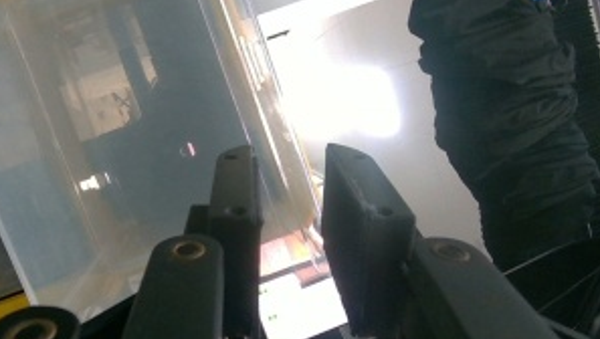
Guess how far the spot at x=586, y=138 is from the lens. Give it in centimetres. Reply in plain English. The spot at x=586, y=138 appears at a camera distance of 164.9 cm.
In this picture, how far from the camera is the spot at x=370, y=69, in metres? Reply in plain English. Looking through the camera, the spot at x=370, y=69 is about 2.443 m away.
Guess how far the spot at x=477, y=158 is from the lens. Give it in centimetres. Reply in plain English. The spot at x=477, y=158 has a depth from the camera of 161.6 cm.
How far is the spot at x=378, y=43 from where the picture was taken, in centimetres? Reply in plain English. The spot at x=378, y=43 appears at a camera distance of 241.4 cm.
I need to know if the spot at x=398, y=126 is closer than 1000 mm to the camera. no
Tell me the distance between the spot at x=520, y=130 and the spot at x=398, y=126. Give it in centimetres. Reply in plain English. The vector from the spot at x=520, y=130 to the spot at x=398, y=126 has a length of 102.3 cm.
